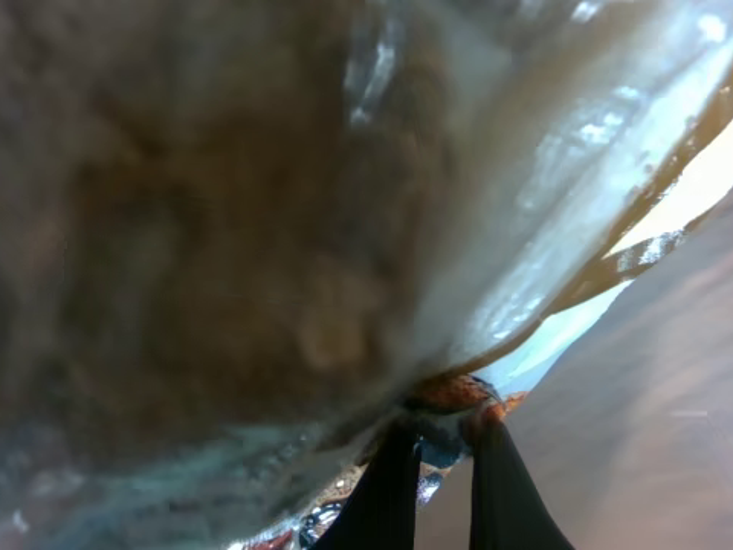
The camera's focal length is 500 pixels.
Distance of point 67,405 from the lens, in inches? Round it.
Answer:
4 inches
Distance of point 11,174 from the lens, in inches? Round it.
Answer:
4 inches
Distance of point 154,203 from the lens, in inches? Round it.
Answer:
3 inches
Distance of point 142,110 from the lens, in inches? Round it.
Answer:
3 inches
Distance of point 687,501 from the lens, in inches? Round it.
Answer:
4 inches
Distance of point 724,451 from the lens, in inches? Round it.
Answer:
4 inches
